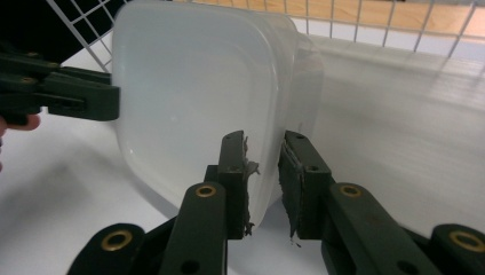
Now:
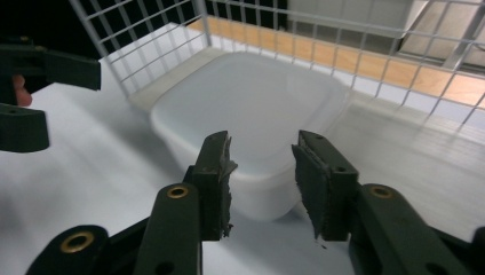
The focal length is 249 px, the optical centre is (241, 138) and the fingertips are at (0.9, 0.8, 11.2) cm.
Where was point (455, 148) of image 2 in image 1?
[479, 90]
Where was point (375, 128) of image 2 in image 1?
[385, 81]
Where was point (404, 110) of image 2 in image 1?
[416, 57]
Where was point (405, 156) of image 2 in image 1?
[420, 107]
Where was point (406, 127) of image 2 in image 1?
[420, 75]
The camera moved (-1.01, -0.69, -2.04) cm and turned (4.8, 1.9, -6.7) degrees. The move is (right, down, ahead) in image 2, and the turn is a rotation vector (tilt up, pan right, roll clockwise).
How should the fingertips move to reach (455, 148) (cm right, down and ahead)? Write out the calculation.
In image 1: (479, 90)
Lens distortion: small
Without the rotation = (479, 90) rotated by (-4.8, -1.9, 6.7) degrees = (465, 139)
Parallax in x = 465 - 455 = 10 px
Pixels from centre = 465 - 241 = 224 px
Depth = (focal length · move right - pixels from centre · move ahead) / parallax = (249 · (-1.01) - 224 · (-2.04)) / 10 = (-251.49 - (-456.96)) / 10 = 205.47 / 10 = 20.5 cm
Right of the camera ≈ 17.8 cm
Down from the camera ≈ 0.9 cm
Offset = (right, down, depth) - fingertips = (17.8, 0.9, 20.5) - (0.9, 0.8, 11.2) = (16.9, 0.1, 9.3) cm
Between the fingers? no
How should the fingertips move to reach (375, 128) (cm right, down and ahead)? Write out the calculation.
In image 1: (385, 81)
Lens distortion: small
Without the rotation = (385, 81) rotated by (-4.8, -1.9, 6.7) degrees = (377, 119)
Parallax in y = 119 - 128 = -9 px, too small to triangulate
Depth ≈ 22.6 cm
Right of the camera ≈ 12.3 cm
Down from the camera ≈ -0.8 cm
Offset = (right, down, depth) - fingertips = (12.3, -0.8, 22.6) - (0.9, 0.8, 11.2) = (11.4, -1.6, 11.4) cm
Between the fingers? no
